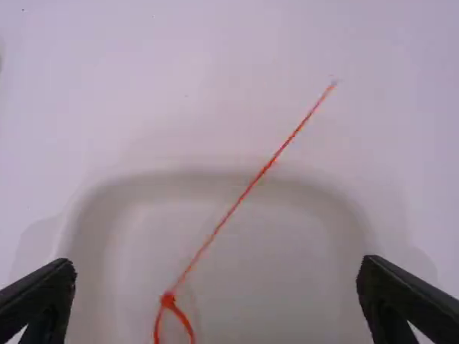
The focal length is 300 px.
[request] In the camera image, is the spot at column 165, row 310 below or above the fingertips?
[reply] below
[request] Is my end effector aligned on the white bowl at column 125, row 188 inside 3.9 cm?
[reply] no
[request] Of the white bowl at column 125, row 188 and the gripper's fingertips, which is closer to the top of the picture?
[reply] the white bowl at column 125, row 188
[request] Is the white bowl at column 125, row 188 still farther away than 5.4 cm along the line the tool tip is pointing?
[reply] yes
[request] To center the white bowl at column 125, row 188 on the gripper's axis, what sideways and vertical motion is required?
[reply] left: 6.3 cm; down: 2.9 cm
